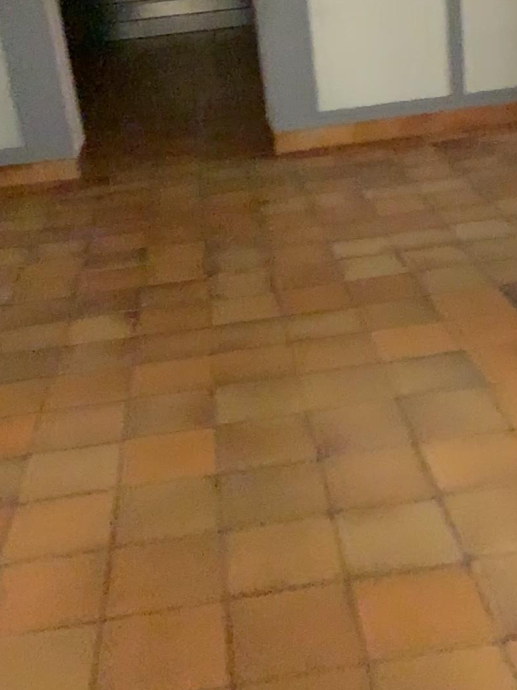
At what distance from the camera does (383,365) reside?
3.06 meters

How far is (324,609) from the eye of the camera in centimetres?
209

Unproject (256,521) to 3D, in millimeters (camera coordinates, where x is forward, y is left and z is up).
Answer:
(2404, 3, -403)

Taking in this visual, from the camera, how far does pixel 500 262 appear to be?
146 inches

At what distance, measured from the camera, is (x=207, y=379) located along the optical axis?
311cm

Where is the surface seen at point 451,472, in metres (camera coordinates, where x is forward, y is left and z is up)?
(2.49, -0.47, -0.31)

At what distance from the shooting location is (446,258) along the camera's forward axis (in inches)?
150

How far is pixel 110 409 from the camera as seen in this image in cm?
301

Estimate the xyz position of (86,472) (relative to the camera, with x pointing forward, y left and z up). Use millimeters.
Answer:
(2704, 441, -325)

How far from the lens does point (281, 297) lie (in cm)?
367

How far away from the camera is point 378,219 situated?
172 inches

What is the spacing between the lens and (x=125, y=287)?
13.0 feet
